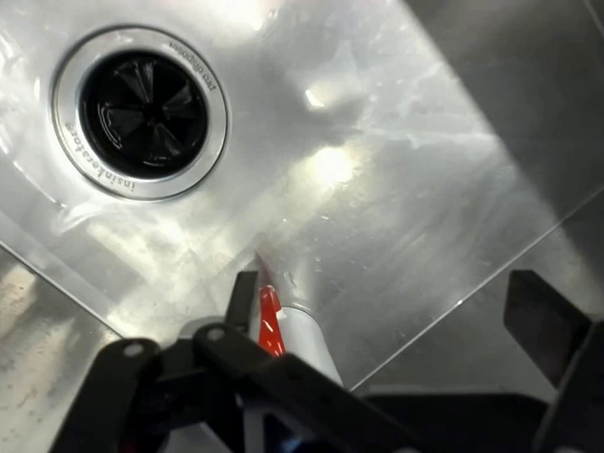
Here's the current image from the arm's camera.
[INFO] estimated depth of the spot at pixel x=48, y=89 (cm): 30.9
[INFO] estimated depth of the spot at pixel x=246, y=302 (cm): 13.5
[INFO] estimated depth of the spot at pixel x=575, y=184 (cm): 36.7
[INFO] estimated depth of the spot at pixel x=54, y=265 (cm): 34.5
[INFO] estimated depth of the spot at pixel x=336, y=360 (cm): 40.0
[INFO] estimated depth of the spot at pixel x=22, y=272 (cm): 33.3
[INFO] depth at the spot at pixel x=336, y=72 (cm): 32.0
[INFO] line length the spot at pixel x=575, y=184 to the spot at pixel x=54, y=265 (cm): 40.7
